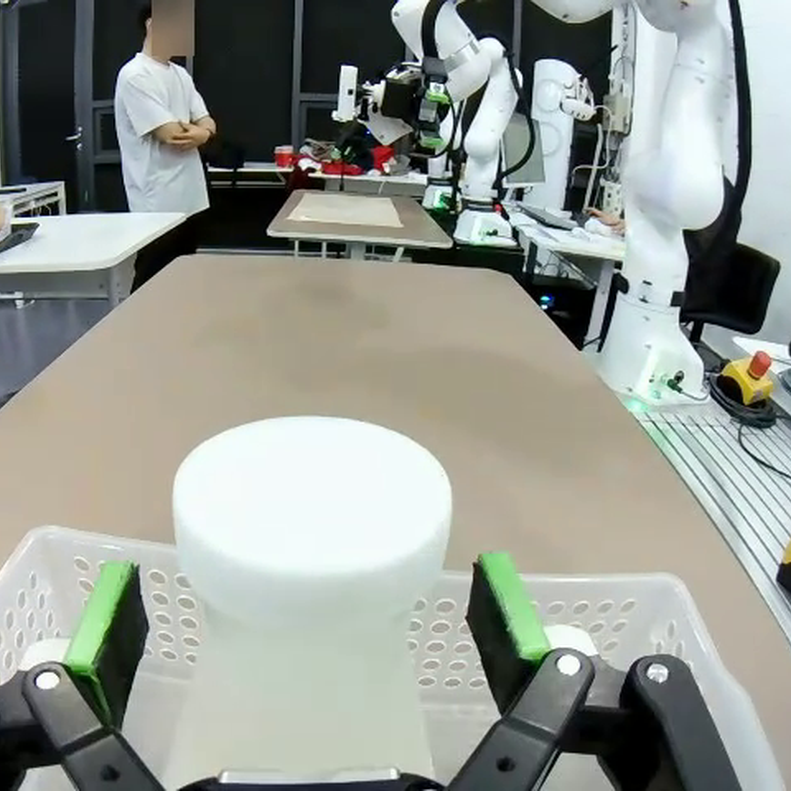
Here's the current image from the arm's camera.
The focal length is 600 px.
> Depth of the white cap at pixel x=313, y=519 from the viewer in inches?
around 3.7 inches
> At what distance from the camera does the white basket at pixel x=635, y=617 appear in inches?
around 8.8 inches
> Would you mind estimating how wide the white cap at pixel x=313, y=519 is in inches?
around 1.8 inches
